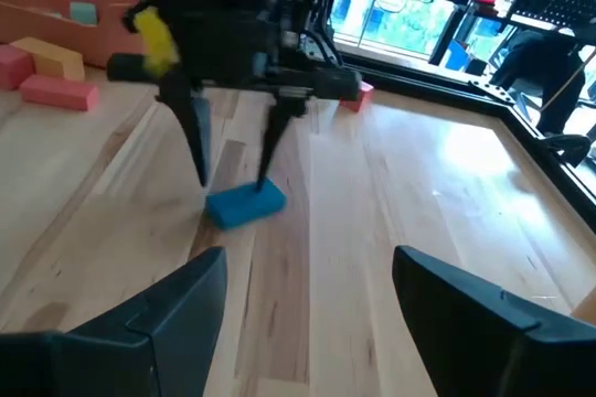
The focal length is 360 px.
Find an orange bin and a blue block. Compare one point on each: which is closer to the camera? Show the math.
Orange bin: at (12, 20), depth: about 37.9 cm
Blue block: at (241, 204), depth: about 28.6 cm
Comparison: 28.6 < 37.9
Closer: blue block
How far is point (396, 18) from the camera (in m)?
3.06
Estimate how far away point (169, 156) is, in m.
0.33
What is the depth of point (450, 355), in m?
0.08
